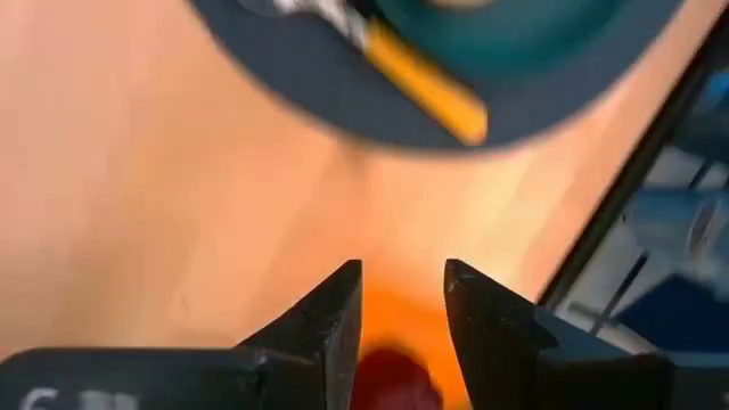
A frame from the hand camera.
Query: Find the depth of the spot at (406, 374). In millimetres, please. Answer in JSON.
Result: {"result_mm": 251}
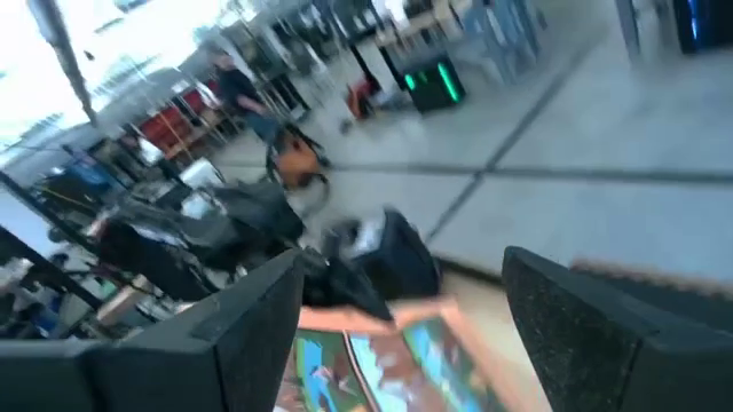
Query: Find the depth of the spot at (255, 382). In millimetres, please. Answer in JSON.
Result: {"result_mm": 72}
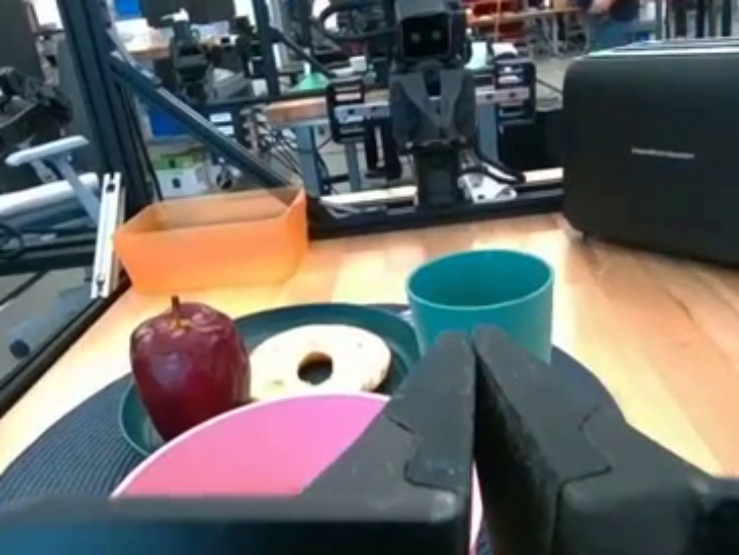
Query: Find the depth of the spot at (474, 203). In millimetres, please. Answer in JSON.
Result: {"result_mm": 757}
